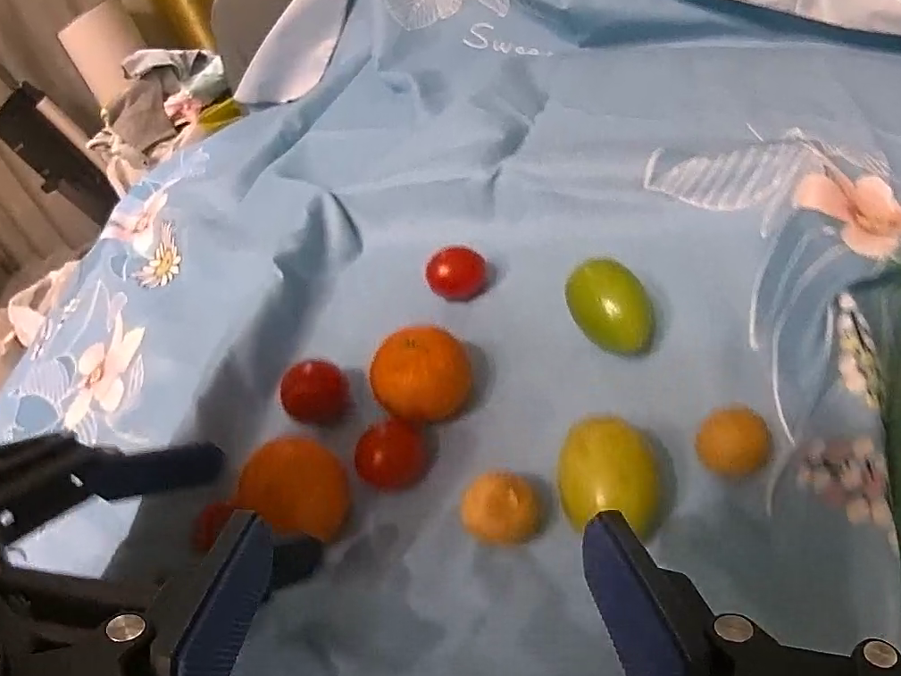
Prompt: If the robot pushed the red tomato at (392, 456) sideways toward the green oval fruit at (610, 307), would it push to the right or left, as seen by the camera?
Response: right

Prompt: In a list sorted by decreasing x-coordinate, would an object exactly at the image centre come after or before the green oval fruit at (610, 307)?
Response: after

